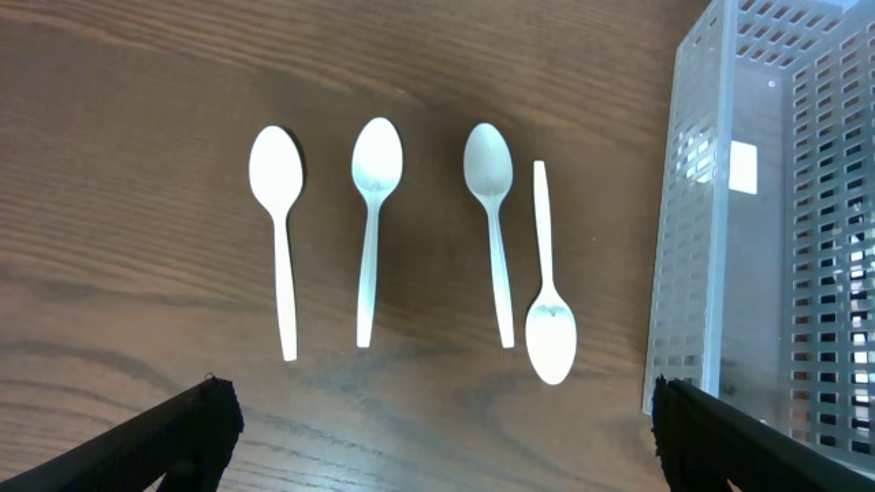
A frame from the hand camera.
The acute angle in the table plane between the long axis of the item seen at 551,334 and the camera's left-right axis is 90°.
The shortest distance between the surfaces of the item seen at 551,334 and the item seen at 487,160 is 0.9 centimeters.
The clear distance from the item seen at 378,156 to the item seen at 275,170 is 3.5 centimeters.
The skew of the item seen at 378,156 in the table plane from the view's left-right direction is 85°.
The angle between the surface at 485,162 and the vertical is 81°.
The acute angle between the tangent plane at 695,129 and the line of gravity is 8°.
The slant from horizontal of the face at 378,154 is 5°.
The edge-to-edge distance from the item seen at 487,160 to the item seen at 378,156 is 4.6 centimeters.
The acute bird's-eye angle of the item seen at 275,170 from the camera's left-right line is 85°.
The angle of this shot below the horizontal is 75°.
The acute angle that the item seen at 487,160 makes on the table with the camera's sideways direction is 90°.
